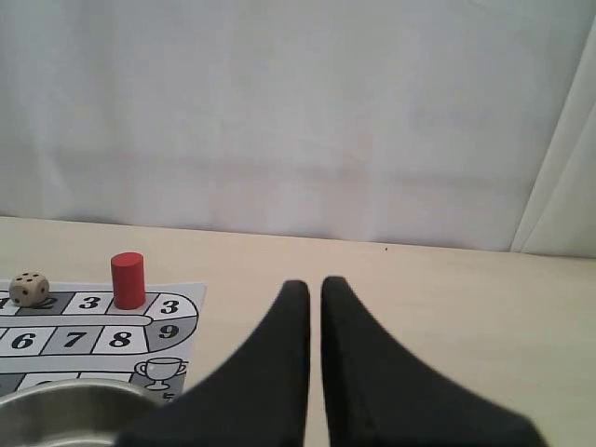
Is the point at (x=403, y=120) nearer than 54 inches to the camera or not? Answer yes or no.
Yes.
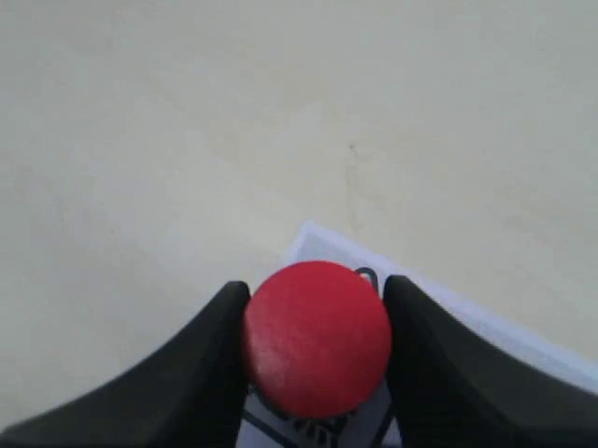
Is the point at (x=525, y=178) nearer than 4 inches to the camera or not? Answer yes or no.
No.
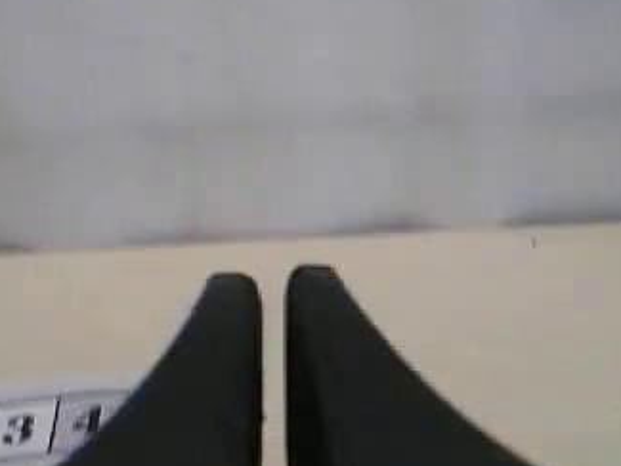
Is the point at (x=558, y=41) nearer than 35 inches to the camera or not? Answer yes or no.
Yes.
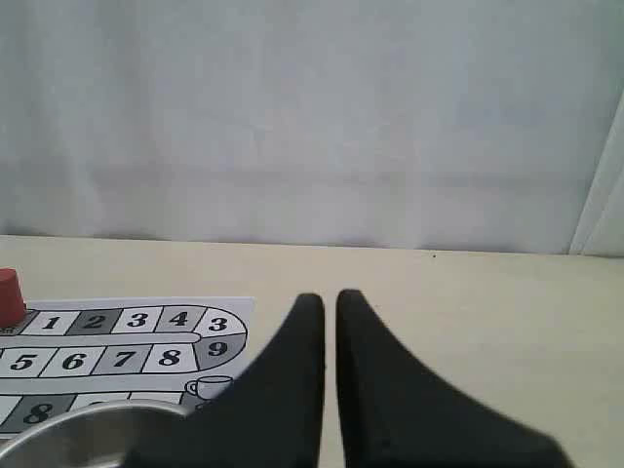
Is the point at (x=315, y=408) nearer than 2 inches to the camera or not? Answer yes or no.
No.
